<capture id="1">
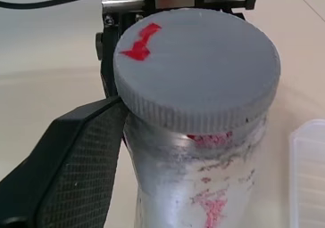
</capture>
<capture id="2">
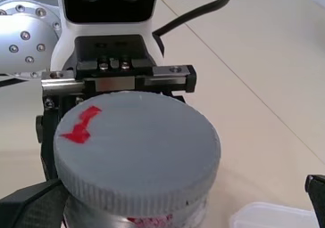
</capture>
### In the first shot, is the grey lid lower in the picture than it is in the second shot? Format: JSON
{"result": "no"}

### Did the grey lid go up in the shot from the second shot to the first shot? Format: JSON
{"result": "yes"}

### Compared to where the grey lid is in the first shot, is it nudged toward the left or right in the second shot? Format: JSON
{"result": "left"}

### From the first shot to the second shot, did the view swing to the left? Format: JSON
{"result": "no"}

